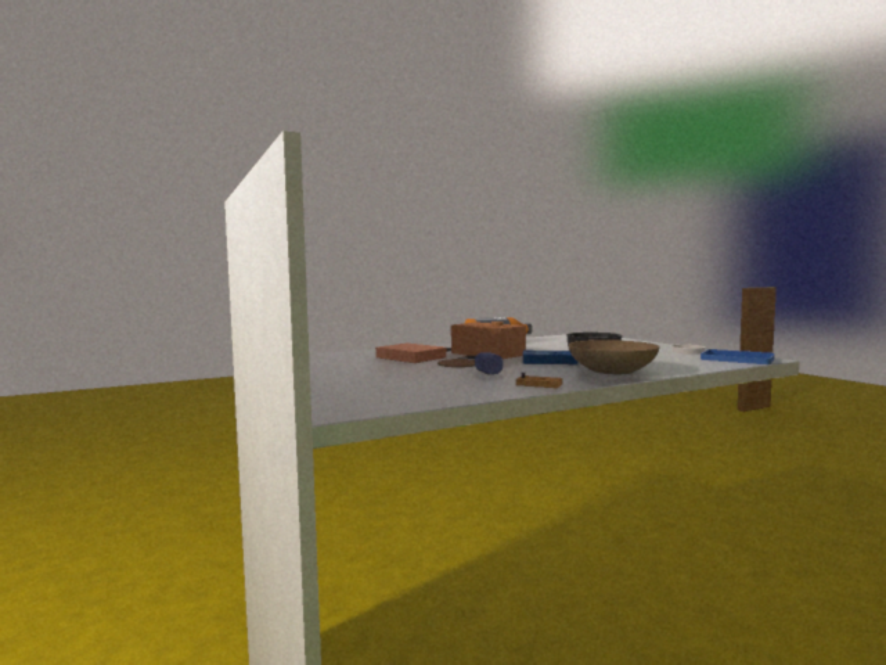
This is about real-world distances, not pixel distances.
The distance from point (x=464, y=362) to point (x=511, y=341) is 136 millimetres.
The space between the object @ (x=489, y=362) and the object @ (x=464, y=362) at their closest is 36 millimetres.
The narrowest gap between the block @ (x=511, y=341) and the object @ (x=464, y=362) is 55 millimetres.
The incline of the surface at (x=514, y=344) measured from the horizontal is 90 deg.
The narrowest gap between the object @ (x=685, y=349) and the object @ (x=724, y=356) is 17 millimetres.
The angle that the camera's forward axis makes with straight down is 84 deg.
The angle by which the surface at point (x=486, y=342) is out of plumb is 0 deg.
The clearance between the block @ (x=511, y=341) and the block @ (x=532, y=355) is 32 millimetres.
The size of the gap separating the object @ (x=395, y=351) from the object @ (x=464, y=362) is 33 millimetres.
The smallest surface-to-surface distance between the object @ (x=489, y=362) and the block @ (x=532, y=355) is 94 millimetres.
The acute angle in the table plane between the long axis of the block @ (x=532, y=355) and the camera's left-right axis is 10 deg.
